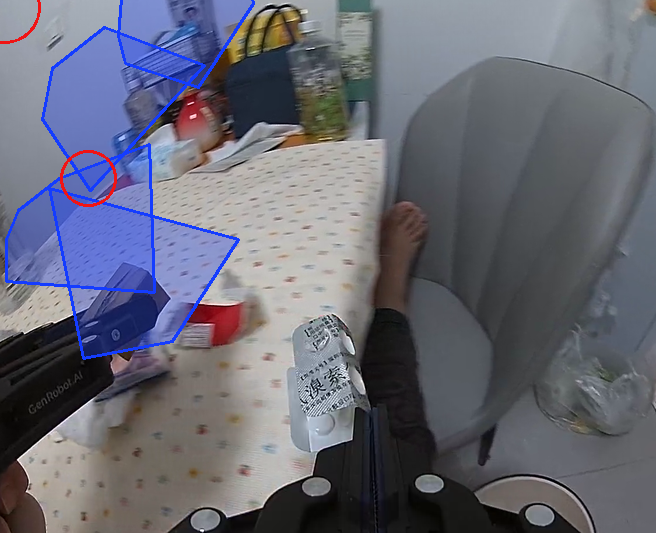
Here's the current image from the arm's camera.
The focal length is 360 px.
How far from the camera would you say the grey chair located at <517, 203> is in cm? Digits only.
49.3

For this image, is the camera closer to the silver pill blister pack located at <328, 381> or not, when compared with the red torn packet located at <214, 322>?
yep

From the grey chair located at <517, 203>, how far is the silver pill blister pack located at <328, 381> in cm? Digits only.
49.5

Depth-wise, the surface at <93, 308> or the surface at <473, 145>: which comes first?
surface at <93, 308>

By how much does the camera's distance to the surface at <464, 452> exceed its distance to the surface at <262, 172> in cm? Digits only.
25.9

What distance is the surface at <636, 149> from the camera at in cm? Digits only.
26.2

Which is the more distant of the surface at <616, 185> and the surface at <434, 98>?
surface at <434, 98>

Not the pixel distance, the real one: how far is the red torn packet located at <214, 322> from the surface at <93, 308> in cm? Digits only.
13.3

